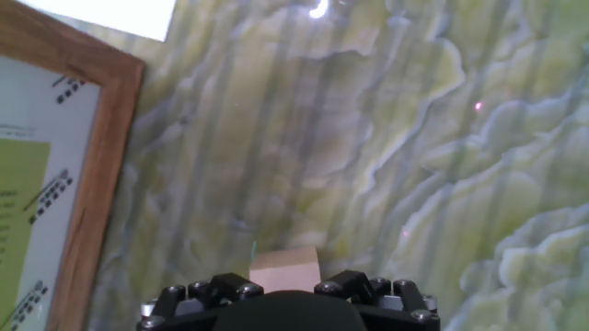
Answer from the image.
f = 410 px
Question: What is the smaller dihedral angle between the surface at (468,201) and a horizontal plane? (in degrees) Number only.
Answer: 0

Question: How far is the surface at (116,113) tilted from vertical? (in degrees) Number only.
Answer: 29

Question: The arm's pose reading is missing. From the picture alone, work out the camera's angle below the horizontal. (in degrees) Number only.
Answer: 88

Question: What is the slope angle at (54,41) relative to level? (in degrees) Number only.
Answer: 77

